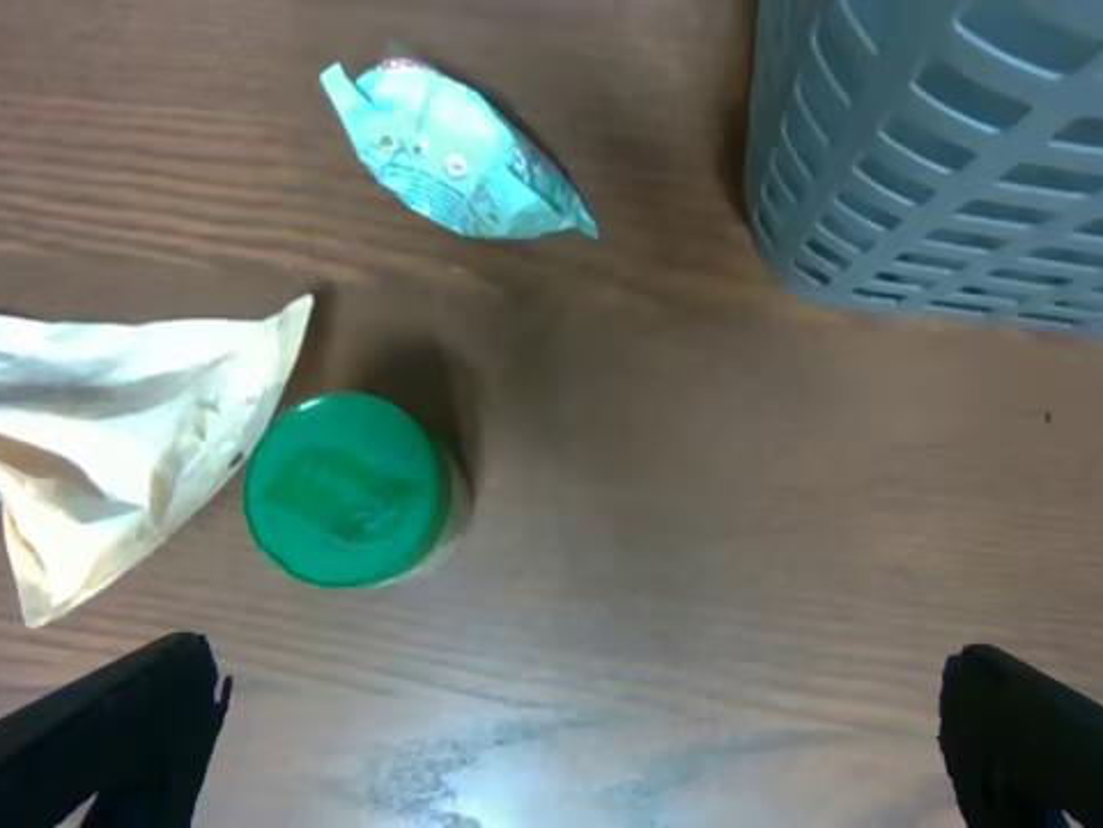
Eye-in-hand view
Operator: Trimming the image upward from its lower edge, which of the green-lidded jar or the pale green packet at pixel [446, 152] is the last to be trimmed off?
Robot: the pale green packet
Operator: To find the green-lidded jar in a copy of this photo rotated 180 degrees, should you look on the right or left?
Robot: right
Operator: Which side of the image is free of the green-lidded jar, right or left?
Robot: right
